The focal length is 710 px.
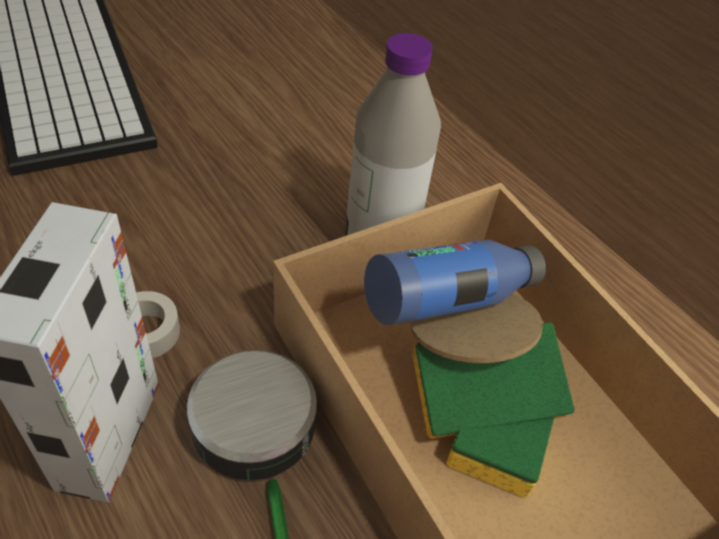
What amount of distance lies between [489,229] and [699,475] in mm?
243

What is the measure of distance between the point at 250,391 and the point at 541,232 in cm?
24.6

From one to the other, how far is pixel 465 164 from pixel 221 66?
0.292 meters

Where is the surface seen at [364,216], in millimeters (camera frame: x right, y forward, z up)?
(4, 550, 41)

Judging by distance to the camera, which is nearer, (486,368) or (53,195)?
(486,368)

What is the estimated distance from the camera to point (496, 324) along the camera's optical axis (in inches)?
19.30

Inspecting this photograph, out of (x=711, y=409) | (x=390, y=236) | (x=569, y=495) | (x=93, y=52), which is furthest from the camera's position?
(x=93, y=52)

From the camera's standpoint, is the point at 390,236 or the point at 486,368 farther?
the point at 390,236

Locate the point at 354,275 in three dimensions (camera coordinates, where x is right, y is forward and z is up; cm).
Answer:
(-0.4, 55.0, -0.5)

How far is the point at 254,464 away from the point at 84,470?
101mm

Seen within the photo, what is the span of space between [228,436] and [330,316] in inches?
5.59

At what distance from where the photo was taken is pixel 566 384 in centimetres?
48.2

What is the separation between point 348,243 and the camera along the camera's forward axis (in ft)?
1.696

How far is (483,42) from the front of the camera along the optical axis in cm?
250.9

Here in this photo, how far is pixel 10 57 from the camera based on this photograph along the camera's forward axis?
726 millimetres

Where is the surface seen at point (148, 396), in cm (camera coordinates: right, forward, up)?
(-14.6, 49.0, -8.8)

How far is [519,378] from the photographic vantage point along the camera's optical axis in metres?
0.482

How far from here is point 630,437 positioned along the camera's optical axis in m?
0.509

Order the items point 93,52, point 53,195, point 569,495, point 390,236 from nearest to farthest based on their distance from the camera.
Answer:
1. point 569,495
2. point 390,236
3. point 53,195
4. point 93,52

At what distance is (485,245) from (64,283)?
10.79 inches

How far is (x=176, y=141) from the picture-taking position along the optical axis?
2.252 feet

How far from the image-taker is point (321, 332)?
0.459 metres

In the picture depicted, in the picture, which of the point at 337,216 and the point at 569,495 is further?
the point at 337,216
